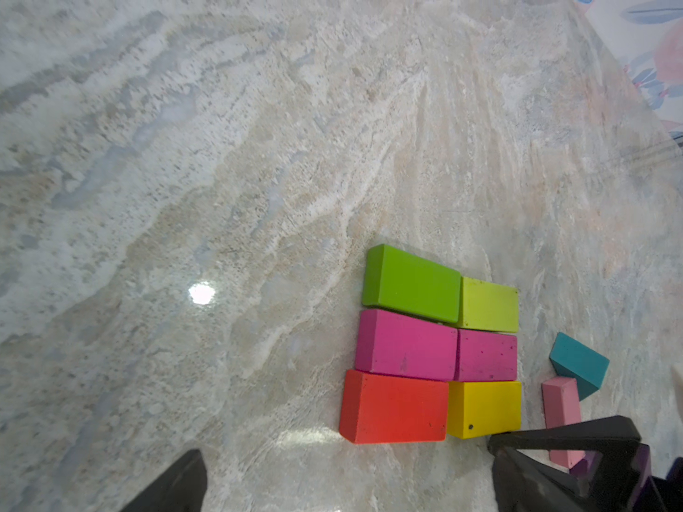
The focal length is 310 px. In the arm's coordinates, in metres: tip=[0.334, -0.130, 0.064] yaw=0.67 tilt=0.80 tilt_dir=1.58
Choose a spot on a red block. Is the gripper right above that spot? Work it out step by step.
Red block: at (393, 408)
Going straight down, the gripper lands at: (288, 419)
Error right in the image ~ 0.050 m
Error up in the image ~ 0.001 m
Image right, in the arm's axes = (cos(yaw), sin(yaw)) = (cos(0.67), sin(0.67)) = (0.784, 0.621)
Image up, in the arm's axes = (-sin(yaw), cos(yaw)) = (-0.621, 0.784)
Move = error right * image right + error up * image up = 0.050 * (0.784, 0.621) + 0.001 * (-0.621, 0.784) = (0.039, 0.032) m
New position = tip + move = (0.334, -0.130) + (0.039, 0.032) = (0.373, -0.098) m
Length of the move = sqrt(0.039**2 + 0.032**2) = 0.050 m
Lined up (within 0.02 m)? 0.050 >= 0.02, so no
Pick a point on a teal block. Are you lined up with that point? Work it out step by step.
Teal block: at (577, 361)
Going straight down, the gripper lands at: (288, 419)
Error right in the image ~ 0.251 m
Error up in the image ~ 0.011 m
Image right, in the arm's axes = (cos(yaw), sin(yaw)) = (cos(0.67), sin(0.67)) = (0.784, 0.621)
Image up, in the arm's axes = (-sin(yaw), cos(yaw)) = (-0.621, 0.784)
Move = error right * image right + error up * image up = 0.251 * (0.784, 0.621) + 0.011 * (-0.621, 0.784) = (0.190, 0.164) m
New position = tip + move = (0.334, -0.130) + (0.190, 0.164) = (0.524, 0.034) m
Length of the move = sqrt(0.190**2 + 0.164**2) = 0.251 m
Lined up (within 0.02 m)? 0.251 >= 0.02, so no
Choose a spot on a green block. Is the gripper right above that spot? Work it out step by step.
Green block: at (412, 285)
Going straight down, the gripper lands at: (288, 419)
Error right in the image ~ 0.063 m
Error up in the image ~ 0.059 m
Image right, in the arm's axes = (cos(yaw), sin(yaw)) = (cos(0.67), sin(0.67)) = (0.784, 0.621)
Image up, in the arm's axes = (-sin(yaw), cos(yaw)) = (-0.621, 0.784)
Move = error right * image right + error up * image up = 0.063 * (0.784, 0.621) + 0.059 * (-0.621, 0.784) = (0.013, 0.085) m
New position = tip + move = (0.334, -0.130) + (0.013, 0.085) = (0.347, -0.045) m
Length of the move = sqrt(0.013**2 + 0.085**2) = 0.086 m
Lined up (within 0.02 m)? 0.086 >= 0.02, so no
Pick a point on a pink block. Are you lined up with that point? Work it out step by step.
Pink block: at (409, 347)
Going straight down, the gripper lands at: (288, 419)
Error right in the image ~ 0.061 m
Error up in the image ~ 0.028 m
Image right, in the arm's axes = (cos(yaw), sin(yaw)) = (cos(0.67), sin(0.67)) = (0.784, 0.621)
Image up, in the arm's axes = (-sin(yaw), cos(yaw)) = (-0.621, 0.784)
Move = error right * image right + error up * image up = 0.061 * (0.784, 0.621) + 0.028 * (-0.621, 0.784) = (0.030, 0.060) m
New position = tip + move = (0.334, -0.130) + (0.030, 0.060) = (0.364, -0.070) m
Length of the move = sqrt(0.030**2 + 0.060**2) = 0.067 m
Lined up (within 0.02 m)? 0.067 >= 0.02, so no
